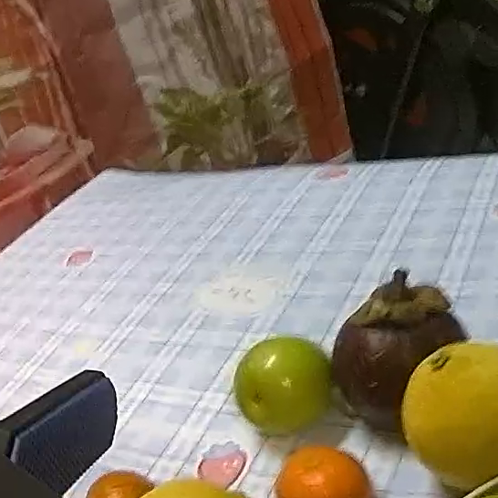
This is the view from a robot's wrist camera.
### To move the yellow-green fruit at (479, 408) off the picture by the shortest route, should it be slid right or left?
right

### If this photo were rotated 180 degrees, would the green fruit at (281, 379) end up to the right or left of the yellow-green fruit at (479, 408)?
right

